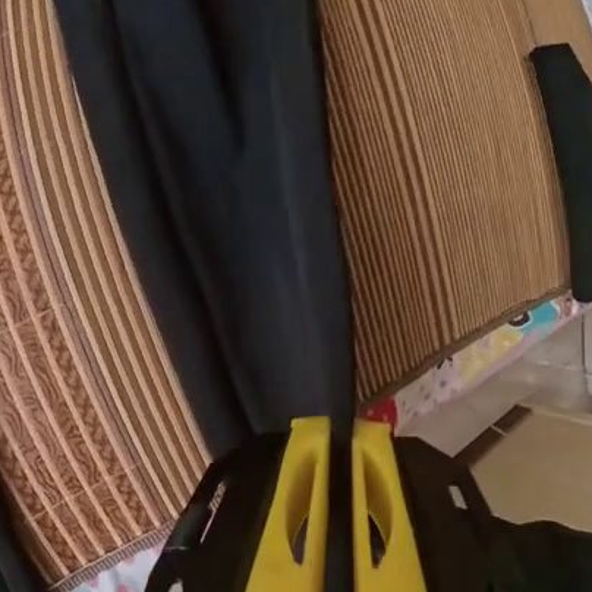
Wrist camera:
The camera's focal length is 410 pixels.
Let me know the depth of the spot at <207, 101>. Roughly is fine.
24 cm
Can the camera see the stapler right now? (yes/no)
No
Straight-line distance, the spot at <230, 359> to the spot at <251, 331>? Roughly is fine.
2 cm
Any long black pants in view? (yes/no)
Yes
